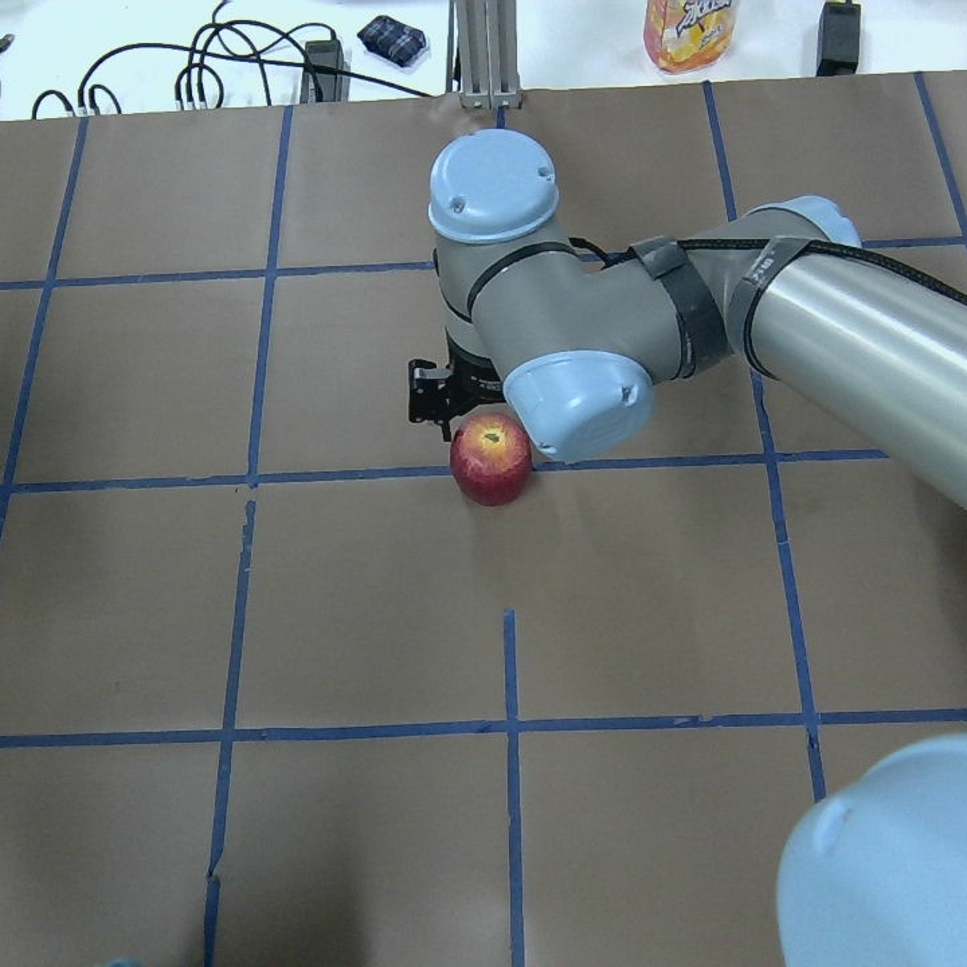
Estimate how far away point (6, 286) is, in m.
1.001
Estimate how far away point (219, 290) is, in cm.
99.0
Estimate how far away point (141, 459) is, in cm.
90.8
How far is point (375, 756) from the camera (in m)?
0.779
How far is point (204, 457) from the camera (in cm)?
90.6
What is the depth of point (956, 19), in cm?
119.9
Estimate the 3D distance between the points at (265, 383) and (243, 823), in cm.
41.7
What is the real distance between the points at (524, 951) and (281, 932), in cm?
18.9
